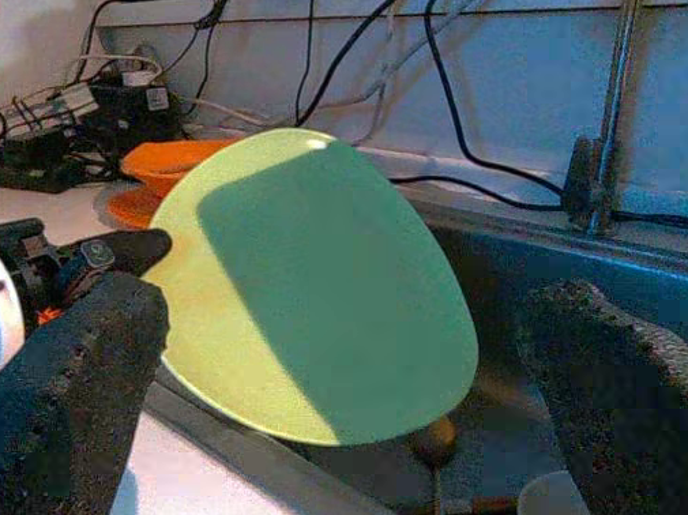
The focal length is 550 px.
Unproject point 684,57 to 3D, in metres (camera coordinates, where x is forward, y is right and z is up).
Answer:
(0.472, 0.285, 0.168)

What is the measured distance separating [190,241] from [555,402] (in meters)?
0.284

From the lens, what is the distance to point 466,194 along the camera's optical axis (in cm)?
62.2

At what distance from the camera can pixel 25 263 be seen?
234 mm

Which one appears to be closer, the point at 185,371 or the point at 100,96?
the point at 185,371

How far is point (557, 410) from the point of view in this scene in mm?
94

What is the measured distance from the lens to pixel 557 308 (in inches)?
3.62

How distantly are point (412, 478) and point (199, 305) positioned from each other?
273mm

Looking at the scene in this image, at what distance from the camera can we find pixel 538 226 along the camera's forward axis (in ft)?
1.766

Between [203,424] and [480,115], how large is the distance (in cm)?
44.1

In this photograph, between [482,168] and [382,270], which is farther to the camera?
[482,168]

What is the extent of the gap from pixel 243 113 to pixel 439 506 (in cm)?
60.3

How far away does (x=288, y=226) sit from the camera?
0.394 m

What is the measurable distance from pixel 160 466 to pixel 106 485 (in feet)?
0.714

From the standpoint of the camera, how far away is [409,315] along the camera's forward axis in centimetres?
39.7

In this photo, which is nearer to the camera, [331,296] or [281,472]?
[281,472]

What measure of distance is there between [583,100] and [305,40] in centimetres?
34.5

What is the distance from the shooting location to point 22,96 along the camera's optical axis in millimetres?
894

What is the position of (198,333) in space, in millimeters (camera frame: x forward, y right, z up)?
(312, -86, -44)

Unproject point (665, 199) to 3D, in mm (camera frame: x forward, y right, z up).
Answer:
(524, 299, 54)

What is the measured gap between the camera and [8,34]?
0.858 meters

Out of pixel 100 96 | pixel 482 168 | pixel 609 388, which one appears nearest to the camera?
pixel 609 388

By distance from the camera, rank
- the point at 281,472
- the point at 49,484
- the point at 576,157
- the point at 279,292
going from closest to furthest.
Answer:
the point at 49,484, the point at 281,472, the point at 279,292, the point at 576,157
